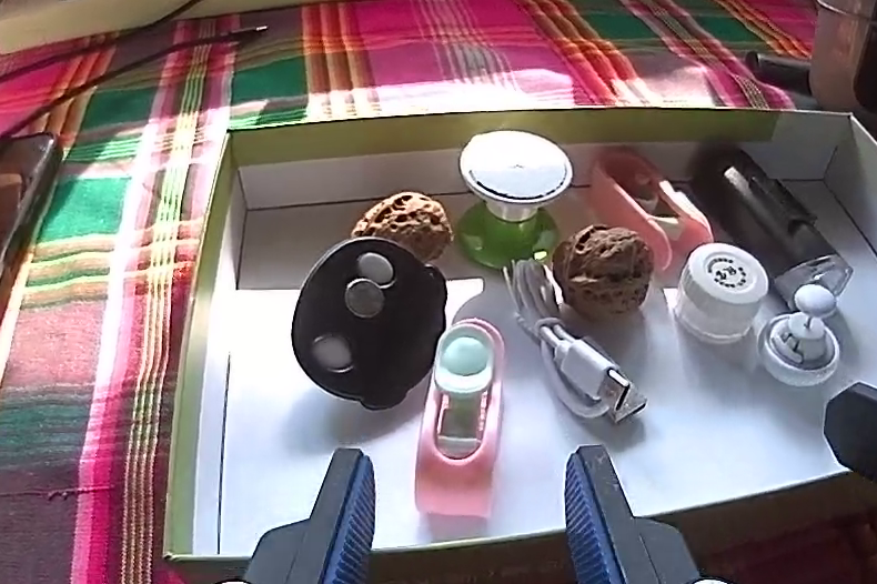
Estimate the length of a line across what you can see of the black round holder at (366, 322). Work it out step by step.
Real size ≈ 4.6 cm
Edges: (343, 399), (394, 238)
Size in pixels = √((394 − 343)² + (399 − 238)²) = 169 px
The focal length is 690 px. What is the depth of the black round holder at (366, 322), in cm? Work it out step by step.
Depth = focal length × real size / size in pixels = 690 × 4.6 / 169 = 18.8 cm
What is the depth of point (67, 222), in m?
0.230
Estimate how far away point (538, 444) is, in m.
0.177
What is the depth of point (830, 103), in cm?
29.7
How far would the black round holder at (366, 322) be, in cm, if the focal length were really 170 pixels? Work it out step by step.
Depth = focal length × real size / size in pixels = 170 × 4.6 / 169 = 4.6 cm
